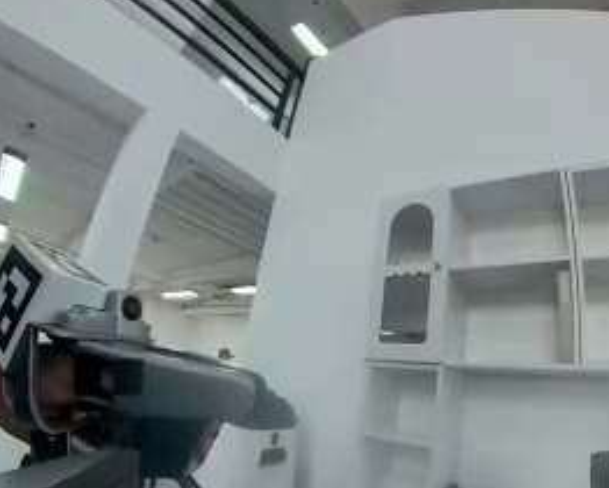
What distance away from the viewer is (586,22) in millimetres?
1410

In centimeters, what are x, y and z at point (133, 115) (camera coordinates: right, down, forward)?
(-98.6, -74.4, 194.1)

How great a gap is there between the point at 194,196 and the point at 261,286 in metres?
1.30

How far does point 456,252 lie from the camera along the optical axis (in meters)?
1.25

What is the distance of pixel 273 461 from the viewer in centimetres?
125.4

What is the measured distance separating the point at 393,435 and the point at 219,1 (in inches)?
124.65

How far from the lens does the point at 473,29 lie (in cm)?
192.1

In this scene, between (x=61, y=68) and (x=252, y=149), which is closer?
(x=61, y=68)

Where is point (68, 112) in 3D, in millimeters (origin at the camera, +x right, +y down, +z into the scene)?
(-1493, -840, 2032)

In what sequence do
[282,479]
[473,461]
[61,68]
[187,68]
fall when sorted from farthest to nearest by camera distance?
1. [187,68]
2. [61,68]
3. [282,479]
4. [473,461]

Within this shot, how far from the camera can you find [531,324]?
1.11m

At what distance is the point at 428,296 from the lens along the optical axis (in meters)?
1.16

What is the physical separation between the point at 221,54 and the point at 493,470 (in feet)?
10.71

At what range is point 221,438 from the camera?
114.2cm

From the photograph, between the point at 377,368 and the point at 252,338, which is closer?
the point at 377,368

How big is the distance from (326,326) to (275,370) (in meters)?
0.41

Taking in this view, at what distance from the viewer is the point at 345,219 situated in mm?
1950

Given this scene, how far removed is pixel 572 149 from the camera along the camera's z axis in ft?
4.05

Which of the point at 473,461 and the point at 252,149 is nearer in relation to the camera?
the point at 473,461

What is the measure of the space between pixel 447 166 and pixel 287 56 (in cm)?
204.3

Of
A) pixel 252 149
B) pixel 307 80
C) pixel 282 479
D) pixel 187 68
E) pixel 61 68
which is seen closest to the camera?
pixel 282 479

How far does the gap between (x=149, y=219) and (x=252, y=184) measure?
1788mm

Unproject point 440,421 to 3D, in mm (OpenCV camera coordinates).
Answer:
(428, 572, 984)
